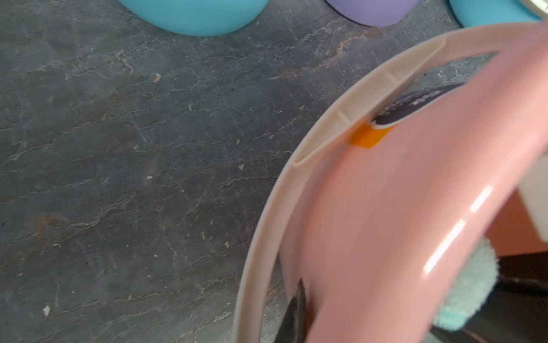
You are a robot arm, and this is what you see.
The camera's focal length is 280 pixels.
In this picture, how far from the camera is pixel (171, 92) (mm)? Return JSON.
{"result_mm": 291}

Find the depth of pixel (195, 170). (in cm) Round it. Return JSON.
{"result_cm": 28}

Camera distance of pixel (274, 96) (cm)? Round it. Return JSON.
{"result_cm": 31}

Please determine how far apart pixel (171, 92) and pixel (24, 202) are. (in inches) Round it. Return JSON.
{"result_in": 5}

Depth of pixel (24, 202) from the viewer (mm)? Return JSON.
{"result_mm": 255}

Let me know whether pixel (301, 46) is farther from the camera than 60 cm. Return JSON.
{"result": false}

